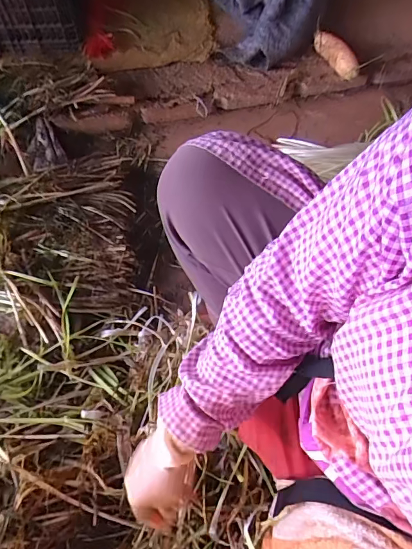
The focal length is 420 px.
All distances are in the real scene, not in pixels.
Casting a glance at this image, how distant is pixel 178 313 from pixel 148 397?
184mm

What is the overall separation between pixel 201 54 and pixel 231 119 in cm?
24.1

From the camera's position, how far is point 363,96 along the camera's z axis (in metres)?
1.18

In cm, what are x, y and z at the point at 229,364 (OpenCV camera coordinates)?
(2.5, 9.4, 43.7)

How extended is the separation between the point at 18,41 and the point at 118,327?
0.91 meters

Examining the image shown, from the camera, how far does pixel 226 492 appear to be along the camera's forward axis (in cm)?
60.6

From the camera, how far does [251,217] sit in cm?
48.5

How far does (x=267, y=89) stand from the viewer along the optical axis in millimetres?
1137

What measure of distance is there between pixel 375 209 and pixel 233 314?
0.20m

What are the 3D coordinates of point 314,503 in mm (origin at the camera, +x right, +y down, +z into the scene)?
(112, 237, 431)

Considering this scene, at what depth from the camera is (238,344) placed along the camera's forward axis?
431 millimetres

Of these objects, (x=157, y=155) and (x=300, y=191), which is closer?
(x=300, y=191)

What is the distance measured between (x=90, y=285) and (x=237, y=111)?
0.65 meters

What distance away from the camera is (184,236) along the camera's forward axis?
0.50 metres

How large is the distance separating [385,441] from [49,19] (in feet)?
4.20

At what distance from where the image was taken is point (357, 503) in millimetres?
381

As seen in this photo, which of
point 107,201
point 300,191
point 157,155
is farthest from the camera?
point 157,155

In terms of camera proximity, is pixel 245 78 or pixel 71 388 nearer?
pixel 71 388

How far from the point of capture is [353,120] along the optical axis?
1137 mm

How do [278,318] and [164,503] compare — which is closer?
[278,318]

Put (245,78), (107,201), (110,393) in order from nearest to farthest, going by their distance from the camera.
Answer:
(110,393)
(107,201)
(245,78)

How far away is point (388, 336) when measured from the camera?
28.3 cm

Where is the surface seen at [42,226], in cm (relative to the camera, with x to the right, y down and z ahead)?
(-33.8, -9.8, 86.1)
